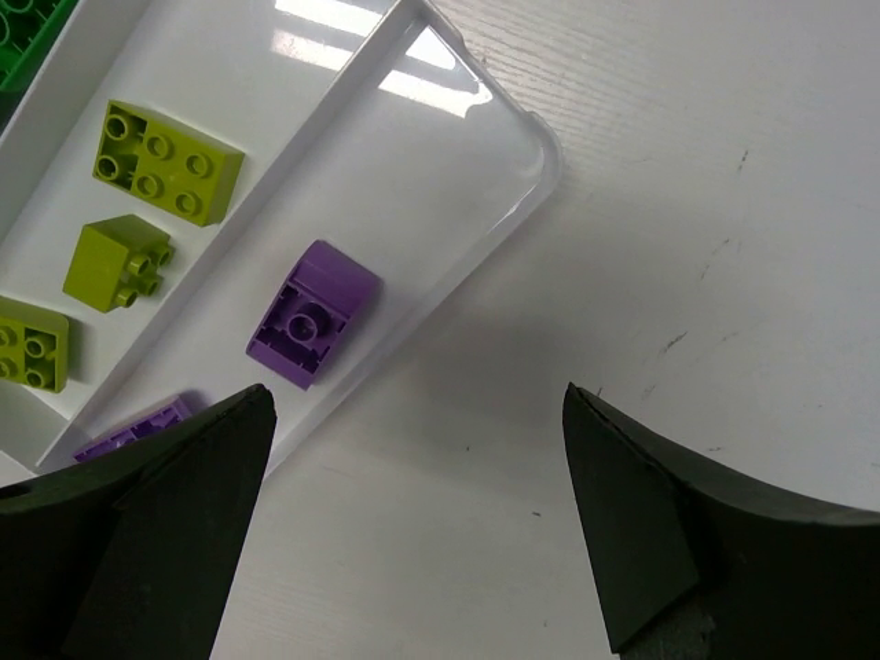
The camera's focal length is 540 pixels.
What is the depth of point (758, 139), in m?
0.210
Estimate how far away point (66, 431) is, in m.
0.259
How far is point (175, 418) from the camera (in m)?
0.252
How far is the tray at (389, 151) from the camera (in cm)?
22.7
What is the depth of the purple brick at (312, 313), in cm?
23.8
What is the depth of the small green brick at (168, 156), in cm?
20.7
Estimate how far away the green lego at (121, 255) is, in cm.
23.0
